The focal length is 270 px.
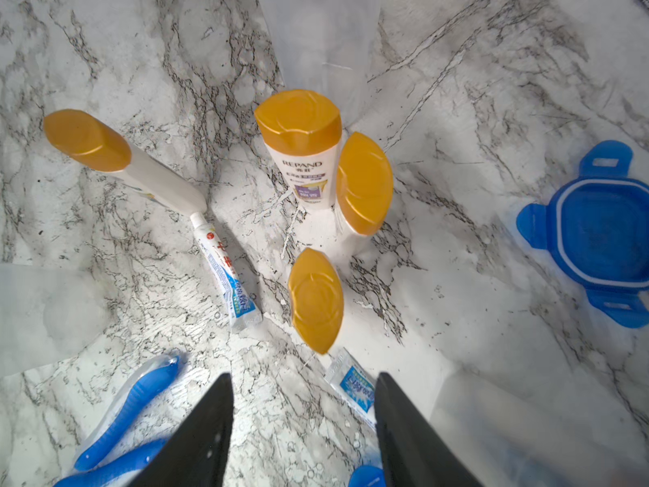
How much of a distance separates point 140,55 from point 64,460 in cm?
36.9

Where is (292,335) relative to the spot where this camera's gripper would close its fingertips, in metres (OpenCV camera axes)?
(-0.022, 0.023, 0.131)

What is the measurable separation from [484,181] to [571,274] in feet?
0.294

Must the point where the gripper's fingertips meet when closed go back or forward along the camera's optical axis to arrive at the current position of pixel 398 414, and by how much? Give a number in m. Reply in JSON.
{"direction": "back", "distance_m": 0.019}

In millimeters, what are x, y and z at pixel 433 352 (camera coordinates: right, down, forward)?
(84, 79, 221)

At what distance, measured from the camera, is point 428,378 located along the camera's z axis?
218mm

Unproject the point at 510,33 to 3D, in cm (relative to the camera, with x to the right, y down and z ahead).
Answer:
(17.1, -18.1, 26.0)

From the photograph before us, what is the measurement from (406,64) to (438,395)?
0.269 m

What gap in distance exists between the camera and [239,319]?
214 millimetres

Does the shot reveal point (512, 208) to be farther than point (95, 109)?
No

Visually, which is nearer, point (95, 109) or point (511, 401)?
point (511, 401)

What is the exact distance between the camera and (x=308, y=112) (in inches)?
4.92

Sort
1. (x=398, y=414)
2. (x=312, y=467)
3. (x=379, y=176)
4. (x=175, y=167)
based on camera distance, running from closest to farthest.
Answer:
(x=398, y=414)
(x=379, y=176)
(x=312, y=467)
(x=175, y=167)

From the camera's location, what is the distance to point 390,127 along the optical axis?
25.2 cm

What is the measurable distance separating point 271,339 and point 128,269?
149 millimetres

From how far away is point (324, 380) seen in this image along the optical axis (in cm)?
22.1

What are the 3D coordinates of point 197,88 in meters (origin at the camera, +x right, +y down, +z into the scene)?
(-0.133, -0.150, 0.270)

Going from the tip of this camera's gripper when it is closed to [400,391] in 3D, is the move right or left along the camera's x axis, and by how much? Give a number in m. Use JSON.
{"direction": "right", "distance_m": 0.029}

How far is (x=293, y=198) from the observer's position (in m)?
0.246

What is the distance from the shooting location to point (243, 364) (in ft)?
0.738

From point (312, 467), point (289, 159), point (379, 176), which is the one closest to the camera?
point (379, 176)

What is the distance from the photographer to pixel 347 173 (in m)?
0.121

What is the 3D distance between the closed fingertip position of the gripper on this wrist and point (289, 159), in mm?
103

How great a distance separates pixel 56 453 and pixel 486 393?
1.162 ft

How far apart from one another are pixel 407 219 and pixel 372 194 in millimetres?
129

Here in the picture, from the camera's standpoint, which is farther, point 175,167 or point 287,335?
point 175,167

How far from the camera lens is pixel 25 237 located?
0.830 ft
